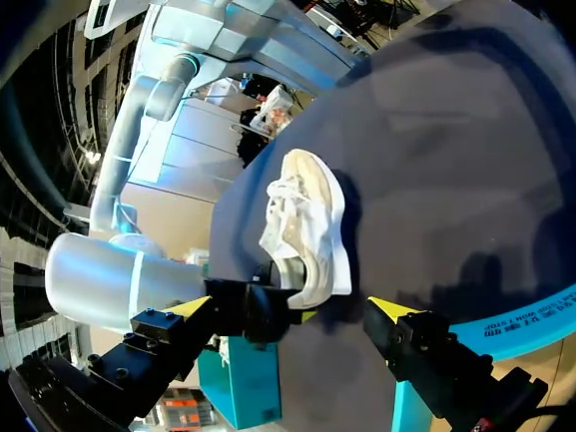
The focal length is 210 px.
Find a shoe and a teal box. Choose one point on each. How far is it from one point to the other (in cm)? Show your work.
Shoe: pixel (299, 238), depth ≈ 30.8 cm
Teal box: pixel (243, 388), depth ≈ 39.0 cm
Gap in the image plane ≈ 40.8 cm
Depth gap = 39.0 − 30.8 = 8.2 cm
Straight-line distance = √(gap in the image plane² + depth gap²) = √(40.8² + 8.2²) = 41.6 cm
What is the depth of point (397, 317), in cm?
7.6
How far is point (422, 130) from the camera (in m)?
0.296
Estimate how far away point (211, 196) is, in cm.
238.6
